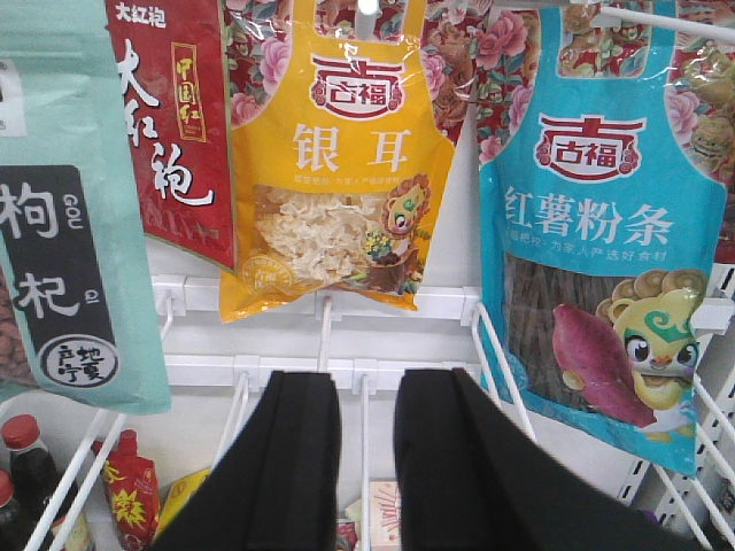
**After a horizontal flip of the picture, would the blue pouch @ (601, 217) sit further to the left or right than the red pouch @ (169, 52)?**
left

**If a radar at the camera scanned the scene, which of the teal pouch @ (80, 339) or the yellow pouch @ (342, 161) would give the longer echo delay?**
the yellow pouch

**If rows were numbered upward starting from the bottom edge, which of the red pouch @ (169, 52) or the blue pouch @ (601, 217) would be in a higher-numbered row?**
the red pouch

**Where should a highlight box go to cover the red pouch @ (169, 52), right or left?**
left

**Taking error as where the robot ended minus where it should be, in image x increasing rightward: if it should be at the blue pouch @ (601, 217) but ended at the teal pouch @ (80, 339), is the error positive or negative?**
negative

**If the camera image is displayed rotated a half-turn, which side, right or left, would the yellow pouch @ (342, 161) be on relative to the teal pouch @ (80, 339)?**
left

